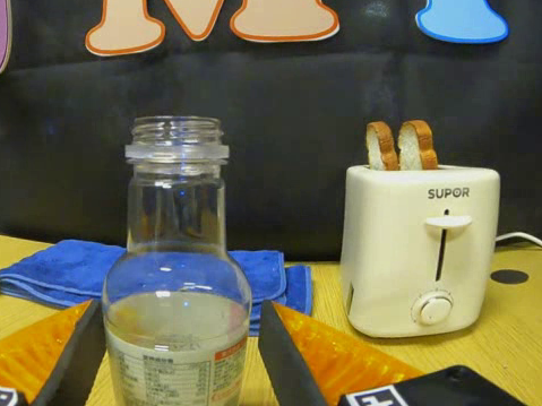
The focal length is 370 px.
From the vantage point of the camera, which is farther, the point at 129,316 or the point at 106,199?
the point at 106,199

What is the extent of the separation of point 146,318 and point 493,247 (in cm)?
28.8

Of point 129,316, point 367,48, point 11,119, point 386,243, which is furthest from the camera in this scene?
point 11,119

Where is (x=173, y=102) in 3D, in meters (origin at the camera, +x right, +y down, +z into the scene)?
(-0.134, -0.160, 0.477)

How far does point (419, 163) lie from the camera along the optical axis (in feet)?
1.160

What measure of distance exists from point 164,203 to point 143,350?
6.1 centimetres

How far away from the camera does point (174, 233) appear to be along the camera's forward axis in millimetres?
122

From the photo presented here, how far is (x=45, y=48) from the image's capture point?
0.474 meters

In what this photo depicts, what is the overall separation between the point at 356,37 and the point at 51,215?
593 millimetres

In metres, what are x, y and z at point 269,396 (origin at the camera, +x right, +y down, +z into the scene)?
(0.008, 0.162, 0.235)

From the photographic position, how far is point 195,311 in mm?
119

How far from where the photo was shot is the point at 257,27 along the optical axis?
44.1 cm

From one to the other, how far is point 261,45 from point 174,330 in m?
0.442

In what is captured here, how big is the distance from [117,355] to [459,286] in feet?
0.873

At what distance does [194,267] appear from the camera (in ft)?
0.404

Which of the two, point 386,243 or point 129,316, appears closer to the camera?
point 129,316

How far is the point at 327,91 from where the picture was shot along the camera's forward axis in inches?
18.15

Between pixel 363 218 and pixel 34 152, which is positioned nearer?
pixel 363 218

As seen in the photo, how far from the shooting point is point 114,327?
0.118 metres

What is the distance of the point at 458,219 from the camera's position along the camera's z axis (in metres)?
0.259

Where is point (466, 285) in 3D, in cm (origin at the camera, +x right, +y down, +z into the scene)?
(17.0, 8.4, 27.3)

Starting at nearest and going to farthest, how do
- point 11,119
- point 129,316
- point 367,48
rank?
point 129,316 → point 367,48 → point 11,119

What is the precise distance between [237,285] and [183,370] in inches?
1.61
